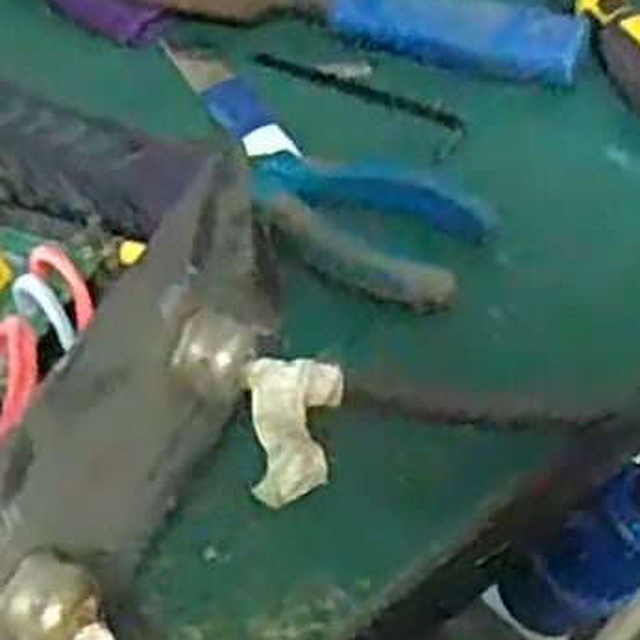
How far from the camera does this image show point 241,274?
39.0cm

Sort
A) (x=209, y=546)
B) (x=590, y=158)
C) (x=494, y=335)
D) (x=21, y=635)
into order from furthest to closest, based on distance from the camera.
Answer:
(x=590, y=158) → (x=494, y=335) → (x=209, y=546) → (x=21, y=635)

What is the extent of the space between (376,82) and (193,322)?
0.618ft

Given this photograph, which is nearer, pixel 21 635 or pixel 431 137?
pixel 21 635

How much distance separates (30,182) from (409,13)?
7.13 inches

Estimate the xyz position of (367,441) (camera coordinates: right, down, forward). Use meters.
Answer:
(0.015, 0.040, 0.404)

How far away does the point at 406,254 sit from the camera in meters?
0.445

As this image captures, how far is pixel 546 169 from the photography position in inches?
18.34

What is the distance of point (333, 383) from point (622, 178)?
16.9 cm

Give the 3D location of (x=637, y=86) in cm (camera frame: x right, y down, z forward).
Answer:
(12.4, -9.1, 48.5)

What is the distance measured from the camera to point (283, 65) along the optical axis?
0.525 meters

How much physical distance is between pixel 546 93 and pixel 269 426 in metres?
0.208

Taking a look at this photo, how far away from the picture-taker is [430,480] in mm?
402

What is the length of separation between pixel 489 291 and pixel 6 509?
0.648ft

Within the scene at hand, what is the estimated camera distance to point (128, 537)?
0.360 meters

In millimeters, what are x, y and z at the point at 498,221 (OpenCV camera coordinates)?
(64, -35, 444)

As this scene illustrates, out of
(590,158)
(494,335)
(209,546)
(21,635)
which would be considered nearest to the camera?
(21,635)

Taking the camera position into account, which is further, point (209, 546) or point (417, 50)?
point (417, 50)

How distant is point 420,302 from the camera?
1.425 ft

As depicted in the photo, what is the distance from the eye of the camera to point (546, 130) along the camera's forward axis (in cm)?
47.9

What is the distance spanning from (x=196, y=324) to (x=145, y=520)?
0.195ft

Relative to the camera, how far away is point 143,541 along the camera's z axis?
0.364 meters
